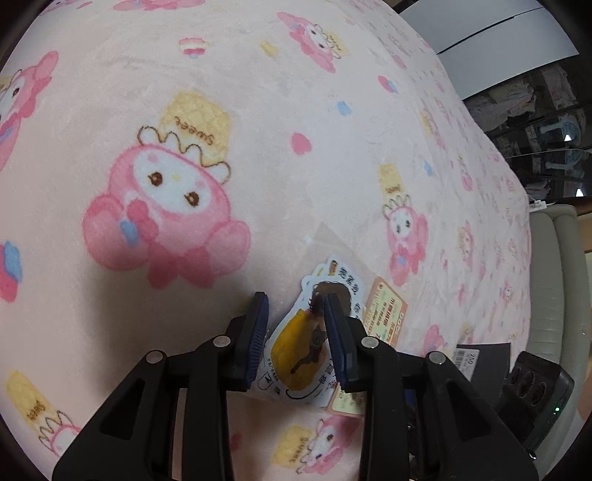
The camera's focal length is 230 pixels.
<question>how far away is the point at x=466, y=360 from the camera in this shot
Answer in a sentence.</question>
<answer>The depth of the point at x=466, y=360 is 240 millimetres.</answer>
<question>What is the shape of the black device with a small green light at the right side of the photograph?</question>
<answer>It is roughly a rectangular box with rounded edges.</answer>
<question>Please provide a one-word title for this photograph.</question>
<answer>Gripper</answer>
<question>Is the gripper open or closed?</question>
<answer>The gripper is open, with a gap between its two black jaws.</answer>
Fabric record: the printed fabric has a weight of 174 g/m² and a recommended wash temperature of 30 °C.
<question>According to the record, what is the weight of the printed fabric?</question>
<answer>174 g/m²</answer>
